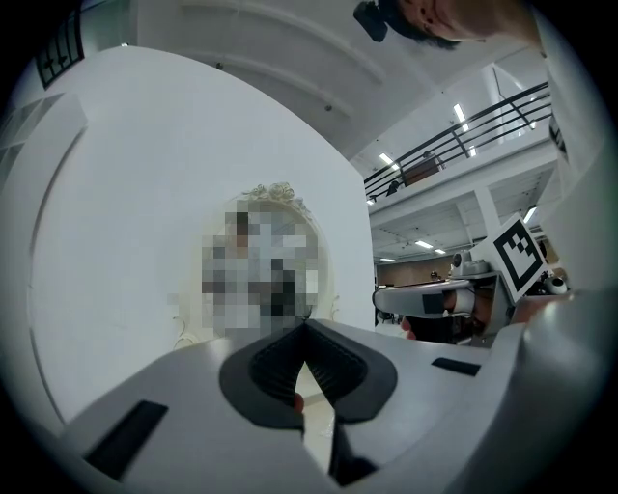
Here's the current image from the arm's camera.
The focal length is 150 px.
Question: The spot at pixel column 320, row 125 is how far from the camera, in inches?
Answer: Depth: 153.2 inches.

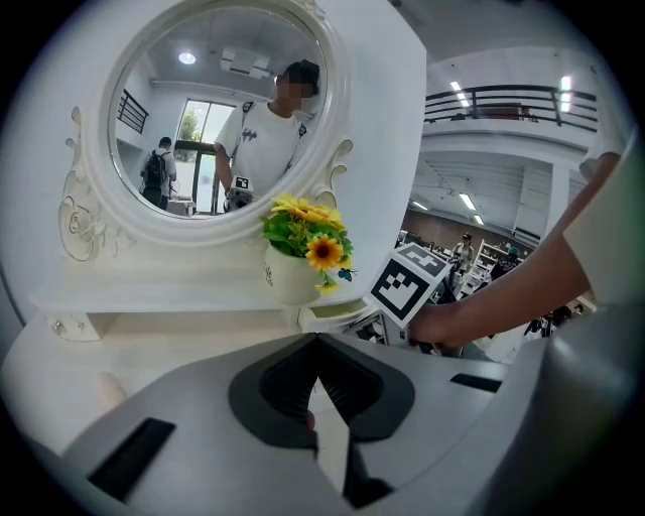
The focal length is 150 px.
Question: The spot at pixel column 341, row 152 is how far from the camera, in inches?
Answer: Depth: 11.8 inches.

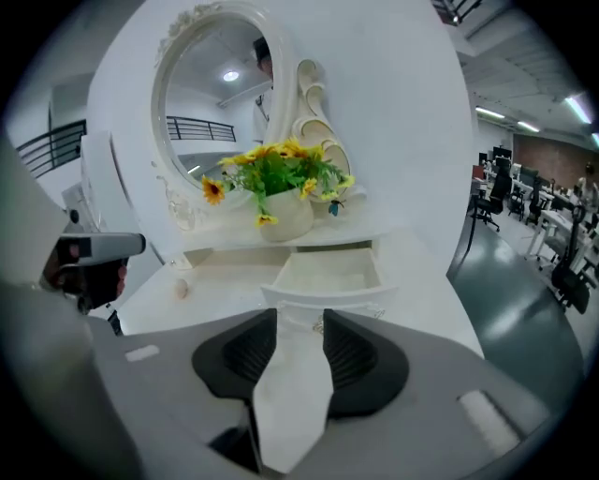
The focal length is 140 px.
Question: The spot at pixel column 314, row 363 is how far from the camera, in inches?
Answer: Depth: 5.8 inches.

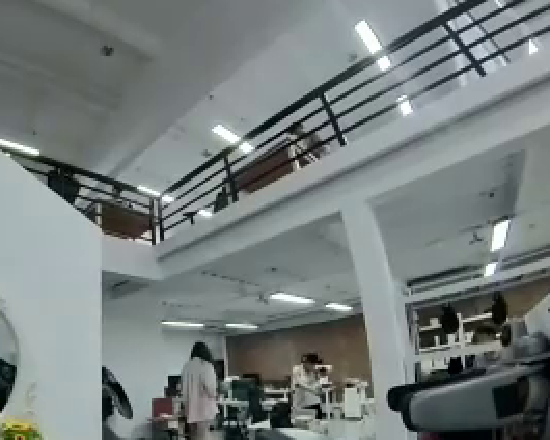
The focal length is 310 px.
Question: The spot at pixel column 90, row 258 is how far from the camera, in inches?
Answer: Depth: 56.5 inches.

